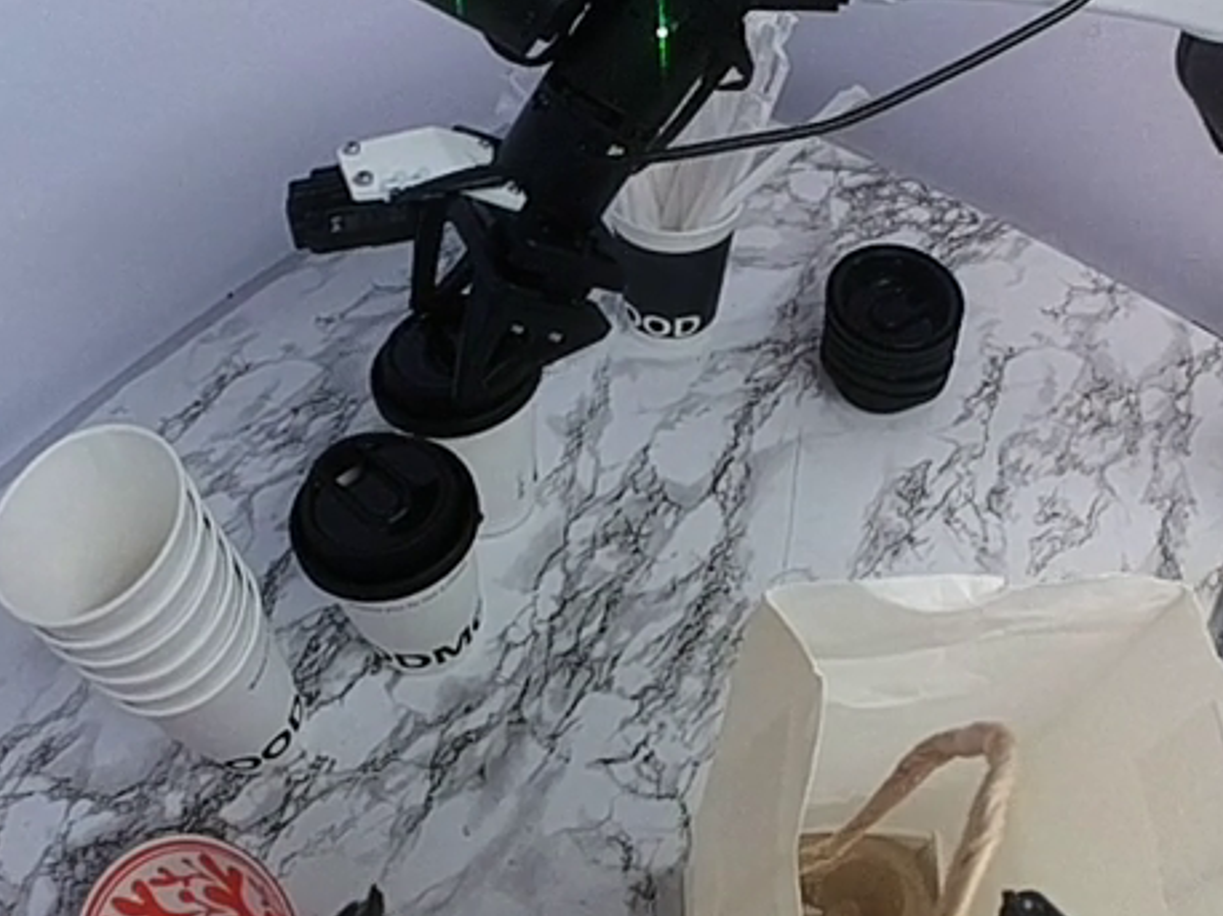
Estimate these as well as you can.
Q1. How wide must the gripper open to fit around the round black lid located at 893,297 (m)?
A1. 0.088 meters

